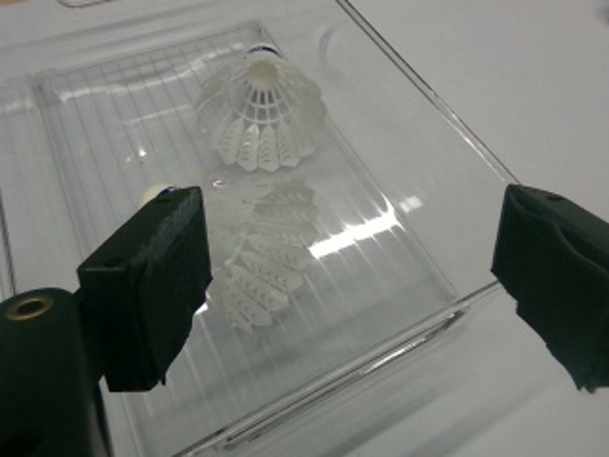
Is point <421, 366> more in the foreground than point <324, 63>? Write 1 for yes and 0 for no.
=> 1
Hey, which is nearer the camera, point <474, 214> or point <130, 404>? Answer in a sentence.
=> Of point <130, 404> and point <474, 214>, the one nearer the lens is point <130, 404>.
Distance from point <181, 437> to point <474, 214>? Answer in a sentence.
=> In the real scene, point <474, 214> and point <181, 437> are separated by 7.0 inches, point to point.
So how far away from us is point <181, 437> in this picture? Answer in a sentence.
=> Point <181, 437> appears at a camera distance of 6.4 inches.
